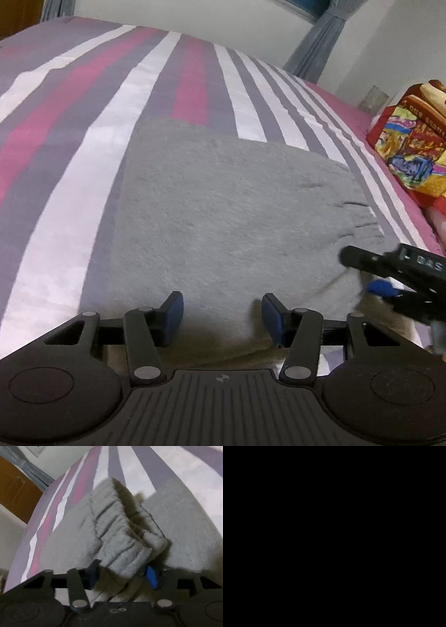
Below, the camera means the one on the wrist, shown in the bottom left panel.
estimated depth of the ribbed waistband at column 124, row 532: 12.9 centimetres
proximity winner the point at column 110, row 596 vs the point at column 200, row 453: The point at column 110, row 596
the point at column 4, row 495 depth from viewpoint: 197.8 centimetres
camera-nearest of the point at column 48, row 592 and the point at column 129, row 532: The point at column 48, row 592
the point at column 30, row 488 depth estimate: 198.0 centimetres
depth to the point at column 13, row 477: 178.0 centimetres
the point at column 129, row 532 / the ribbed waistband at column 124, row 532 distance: 0.5 centimetres
